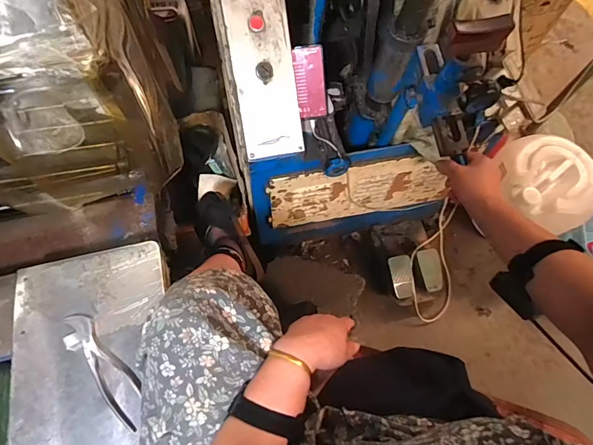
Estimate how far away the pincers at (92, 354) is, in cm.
57.7
